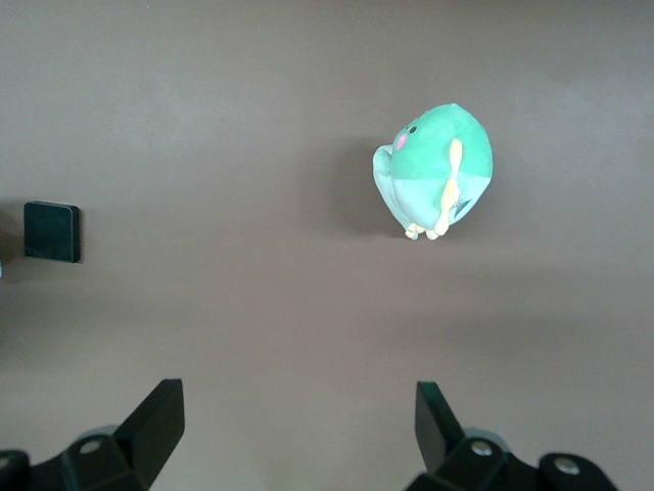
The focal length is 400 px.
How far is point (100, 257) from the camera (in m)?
0.592
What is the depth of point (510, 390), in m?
0.608
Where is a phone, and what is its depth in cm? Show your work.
Location: (51, 231)
Edges: (24, 232), (80, 232)
Span in the image = 80 - 24 = 56 px
Physical span ≈ 7.9 cm
Depth = focal length * physical span / span in the image = 400 * 7.9 / 56 = 56.4 cm
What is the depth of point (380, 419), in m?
0.624
